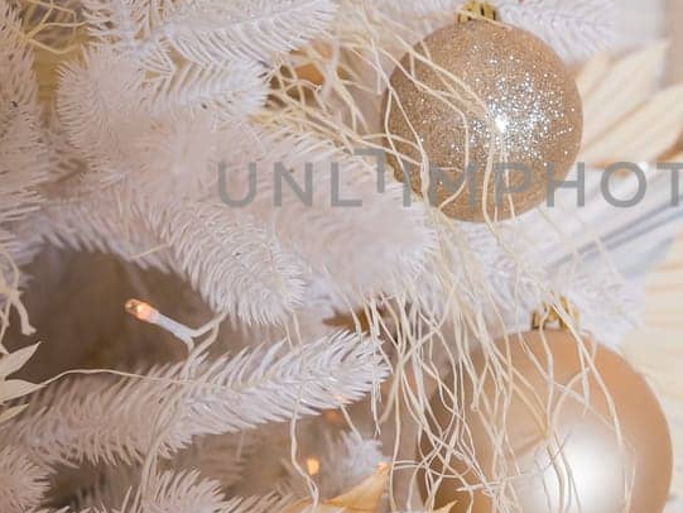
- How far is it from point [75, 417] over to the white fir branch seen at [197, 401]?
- 0.047m
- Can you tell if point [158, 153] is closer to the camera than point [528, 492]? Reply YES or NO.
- YES
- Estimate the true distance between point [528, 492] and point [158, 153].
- 0.165m
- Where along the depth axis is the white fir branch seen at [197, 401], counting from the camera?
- 0.408m
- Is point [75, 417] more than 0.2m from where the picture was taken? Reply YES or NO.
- YES
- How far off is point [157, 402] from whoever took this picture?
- 0.418m
